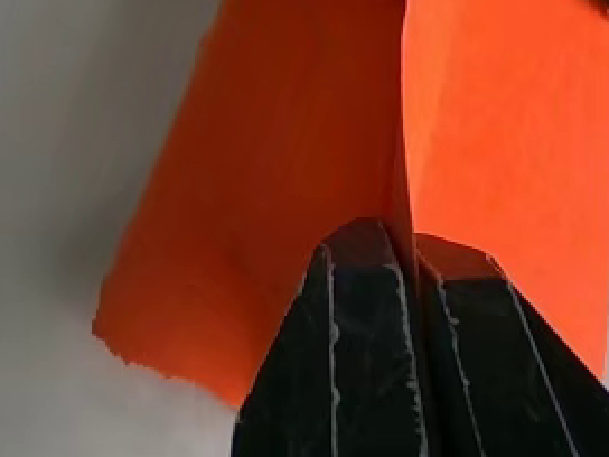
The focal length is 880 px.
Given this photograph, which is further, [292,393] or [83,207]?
[83,207]

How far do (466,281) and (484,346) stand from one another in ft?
0.04

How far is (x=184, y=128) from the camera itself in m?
0.12

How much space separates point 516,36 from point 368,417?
0.10m

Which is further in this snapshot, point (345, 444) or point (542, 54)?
point (542, 54)

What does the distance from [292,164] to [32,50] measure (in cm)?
3.8

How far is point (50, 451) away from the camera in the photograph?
0.10 metres

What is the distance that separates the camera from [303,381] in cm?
6.8

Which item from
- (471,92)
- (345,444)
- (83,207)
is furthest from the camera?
(471,92)

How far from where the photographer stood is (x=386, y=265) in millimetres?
85

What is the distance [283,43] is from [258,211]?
0.090ft

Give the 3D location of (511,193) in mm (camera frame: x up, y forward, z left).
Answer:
(6, 138, -33)

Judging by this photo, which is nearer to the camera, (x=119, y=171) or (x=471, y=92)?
(x=119, y=171)

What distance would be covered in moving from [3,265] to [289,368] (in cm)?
5.3

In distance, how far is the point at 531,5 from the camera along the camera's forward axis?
0.15 meters

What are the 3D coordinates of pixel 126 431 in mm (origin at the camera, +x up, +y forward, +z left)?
(-24, 108, 21)

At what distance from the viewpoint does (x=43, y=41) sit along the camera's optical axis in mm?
119

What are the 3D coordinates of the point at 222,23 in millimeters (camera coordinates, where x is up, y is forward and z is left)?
(31, 131, 12)

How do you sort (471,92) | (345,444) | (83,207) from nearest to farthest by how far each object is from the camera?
(345,444) < (83,207) < (471,92)

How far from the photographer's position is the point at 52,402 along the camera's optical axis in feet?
0.35

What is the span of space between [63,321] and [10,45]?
38mm

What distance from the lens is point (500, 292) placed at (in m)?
0.08

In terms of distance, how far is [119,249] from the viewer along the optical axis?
0.377 feet
